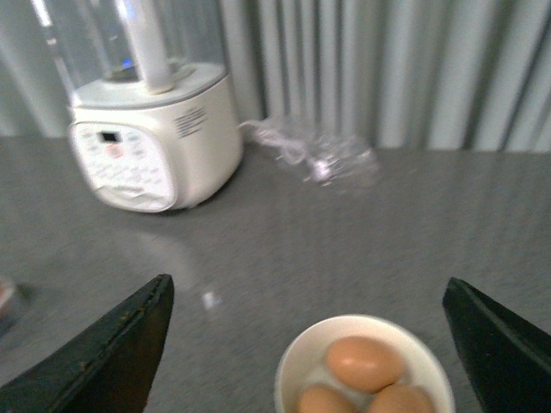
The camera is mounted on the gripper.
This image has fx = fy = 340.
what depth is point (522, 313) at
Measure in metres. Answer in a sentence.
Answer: Point (522, 313) is at a depth of 0.331 m.
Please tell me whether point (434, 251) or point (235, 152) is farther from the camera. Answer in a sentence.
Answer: Of the two, point (434, 251) and point (235, 152), the farther is point (235, 152).
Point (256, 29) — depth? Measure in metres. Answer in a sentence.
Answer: The scene depth at point (256, 29) is 0.588 m.
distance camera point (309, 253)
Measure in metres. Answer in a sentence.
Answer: Relative to the camera, point (309, 253) sits at a depth of 0.428 m.
